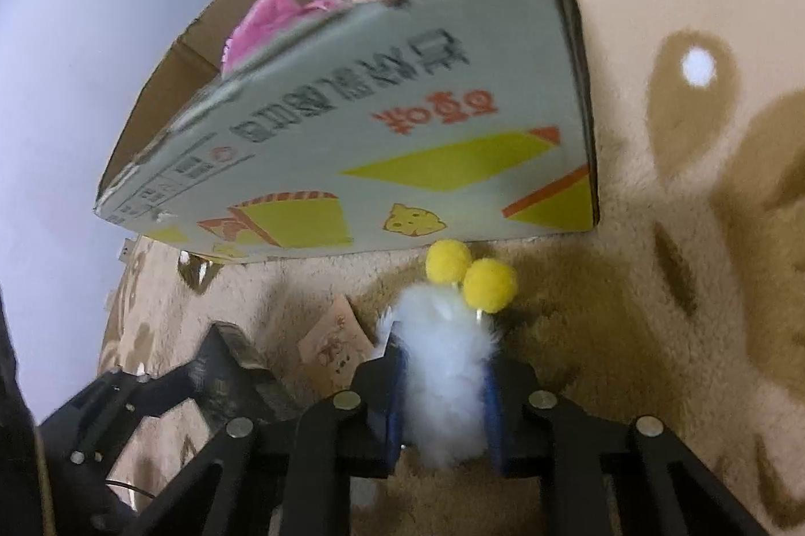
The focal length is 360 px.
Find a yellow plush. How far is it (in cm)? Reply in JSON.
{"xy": [490, 282], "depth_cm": 11.0}
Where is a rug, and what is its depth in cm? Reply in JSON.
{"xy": [730, 300], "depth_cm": 8.9}
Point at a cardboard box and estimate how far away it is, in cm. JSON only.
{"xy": [430, 114], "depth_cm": 6.9}
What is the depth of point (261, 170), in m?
0.090
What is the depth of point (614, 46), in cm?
14.8
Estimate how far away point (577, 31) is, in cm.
4.8
